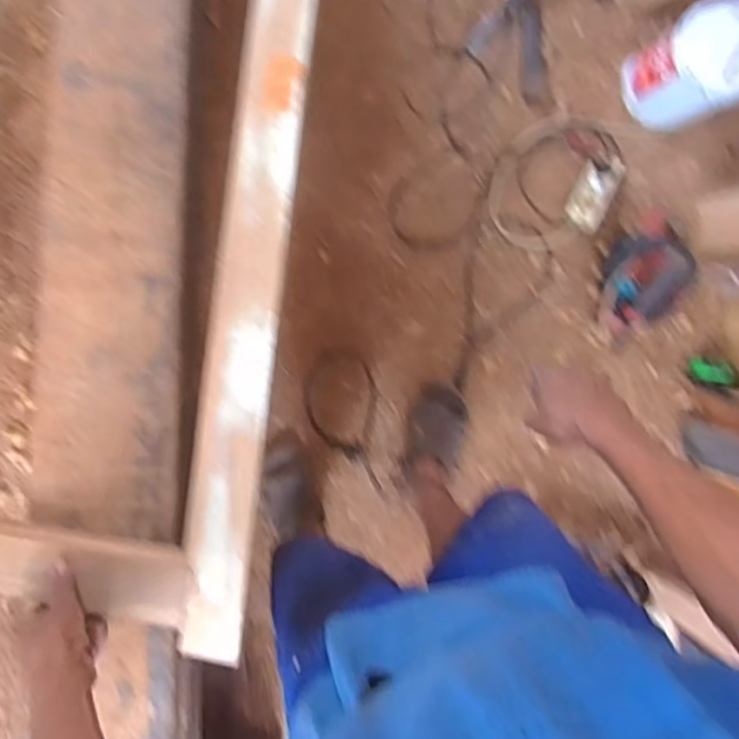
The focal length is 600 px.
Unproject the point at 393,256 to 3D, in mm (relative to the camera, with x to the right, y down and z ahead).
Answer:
(47, -253, 1291)

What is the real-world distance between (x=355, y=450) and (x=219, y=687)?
51.2 cm

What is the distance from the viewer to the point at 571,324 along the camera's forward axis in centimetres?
129.5

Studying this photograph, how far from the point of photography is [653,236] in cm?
117.8

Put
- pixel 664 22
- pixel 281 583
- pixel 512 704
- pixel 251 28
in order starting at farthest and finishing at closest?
pixel 664 22, pixel 281 583, pixel 251 28, pixel 512 704

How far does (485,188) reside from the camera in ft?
4.151

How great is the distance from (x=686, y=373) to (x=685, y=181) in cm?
39.0

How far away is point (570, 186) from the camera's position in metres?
1.253

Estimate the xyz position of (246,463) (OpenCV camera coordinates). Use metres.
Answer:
(-0.131, 0.091, 0.629)

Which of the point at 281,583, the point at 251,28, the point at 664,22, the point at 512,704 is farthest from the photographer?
the point at 664,22

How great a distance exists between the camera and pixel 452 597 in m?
0.648

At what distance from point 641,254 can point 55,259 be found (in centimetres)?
104.3

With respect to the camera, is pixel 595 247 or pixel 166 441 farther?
pixel 595 247

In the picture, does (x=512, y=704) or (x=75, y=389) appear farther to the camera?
(x=75, y=389)

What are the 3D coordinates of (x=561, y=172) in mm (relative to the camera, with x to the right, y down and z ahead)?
(393, -421, 1262)

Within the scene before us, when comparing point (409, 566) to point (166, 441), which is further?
point (409, 566)

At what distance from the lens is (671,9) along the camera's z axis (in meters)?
1.189

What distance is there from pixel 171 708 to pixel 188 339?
0.390m

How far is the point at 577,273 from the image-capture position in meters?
1.269

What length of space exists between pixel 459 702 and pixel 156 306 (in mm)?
466

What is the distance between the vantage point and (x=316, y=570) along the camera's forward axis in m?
0.865

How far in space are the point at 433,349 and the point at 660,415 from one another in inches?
18.15

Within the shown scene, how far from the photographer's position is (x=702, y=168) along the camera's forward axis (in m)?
1.266
